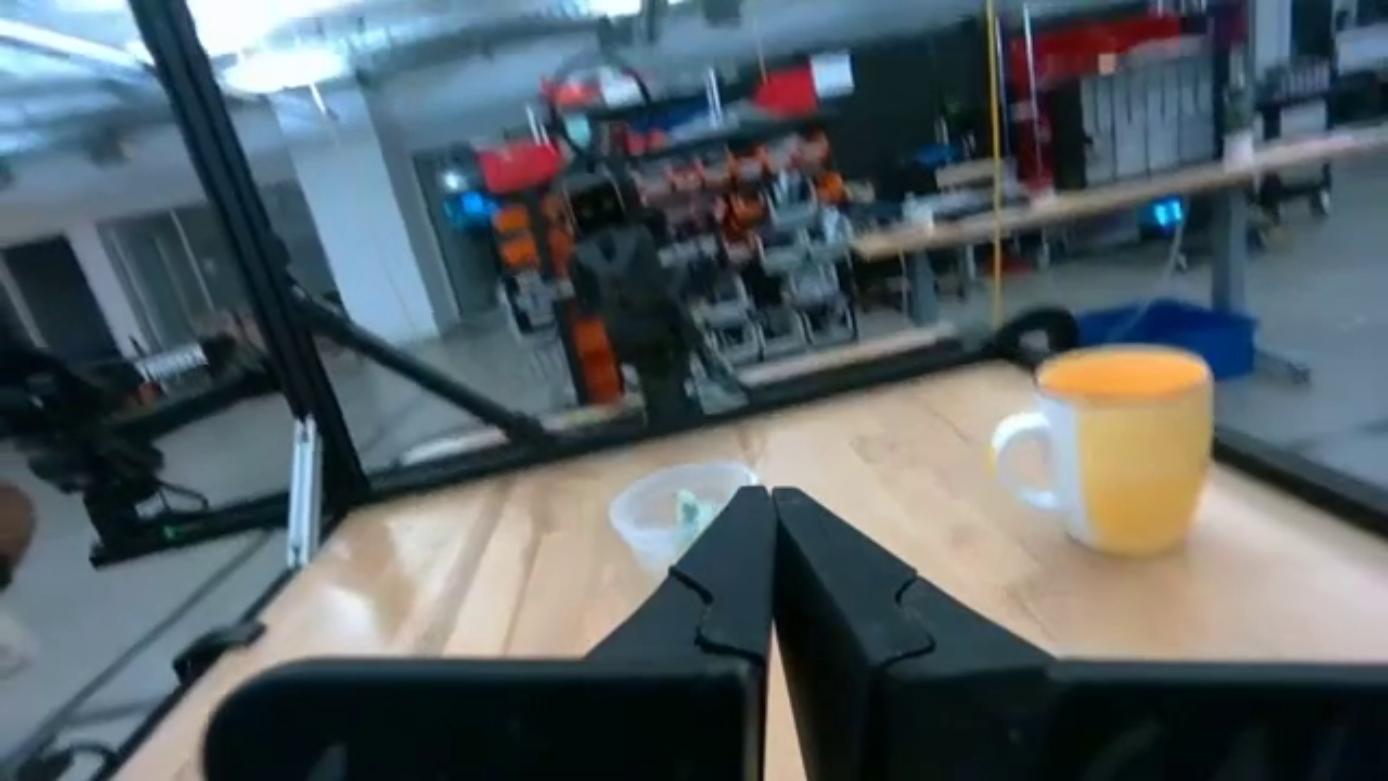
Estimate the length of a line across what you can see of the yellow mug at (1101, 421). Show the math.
Real span ≈ 12.1 cm
Edge pixels: (1101, 348), (1101, 549)
Span in the image = 549 - 348 = 201 px
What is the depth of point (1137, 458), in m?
0.37
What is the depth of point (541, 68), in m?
4.41
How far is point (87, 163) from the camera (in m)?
4.35
